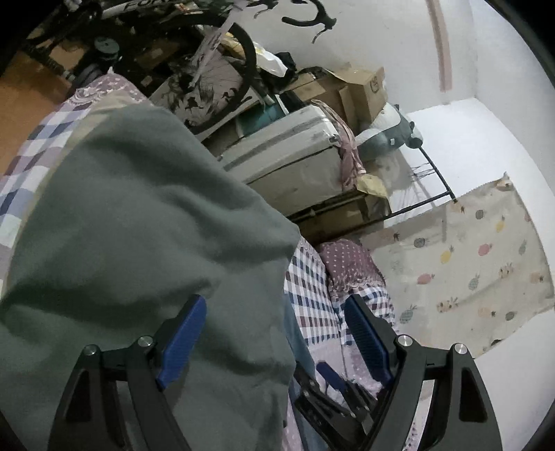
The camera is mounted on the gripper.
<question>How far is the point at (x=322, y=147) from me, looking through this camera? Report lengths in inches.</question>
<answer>Roughly 30.9 in</answer>
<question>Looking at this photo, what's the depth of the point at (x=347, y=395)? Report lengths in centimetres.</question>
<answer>Roughly 21.4 cm</answer>
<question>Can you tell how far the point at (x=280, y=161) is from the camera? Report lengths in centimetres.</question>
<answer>Roughly 84.1 cm</answer>
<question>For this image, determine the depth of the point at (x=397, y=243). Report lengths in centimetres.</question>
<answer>Roughly 121.9 cm</answer>
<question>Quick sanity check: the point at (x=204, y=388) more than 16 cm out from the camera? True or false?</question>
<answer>False</answer>
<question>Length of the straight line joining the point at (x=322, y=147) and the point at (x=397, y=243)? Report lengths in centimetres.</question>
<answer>Roughly 84.2 cm</answer>
